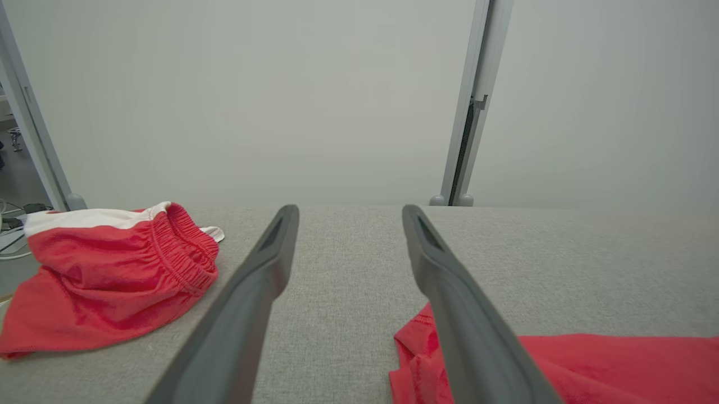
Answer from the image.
**Question:** Tell me which of the spot at pixel <176, 65> and the spot at pixel <141, 203> sits nearer to the lens.
**Answer:** The spot at pixel <176, 65>

**Question:** Depth reading at the spot at pixel <72, 157>? Measure in m.
**Answer:** 0.663 meters

**Question:** Tell me the distance from the camera to the spot at pixel <361, 220>. Measure in m.
**Answer:** 0.388 meters

